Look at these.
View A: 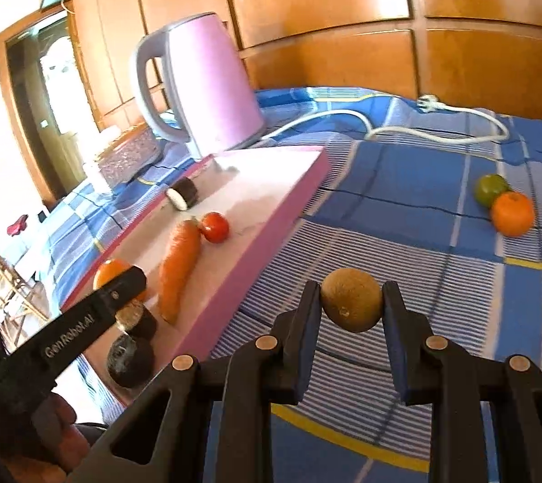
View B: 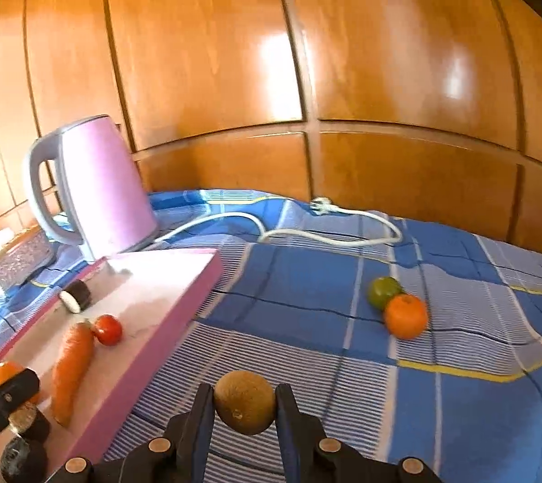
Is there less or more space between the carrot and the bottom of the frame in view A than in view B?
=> more
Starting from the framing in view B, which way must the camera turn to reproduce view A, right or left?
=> left
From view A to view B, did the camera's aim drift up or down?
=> up
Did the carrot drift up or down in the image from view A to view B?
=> down
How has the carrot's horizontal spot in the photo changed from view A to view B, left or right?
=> left
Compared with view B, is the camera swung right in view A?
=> no
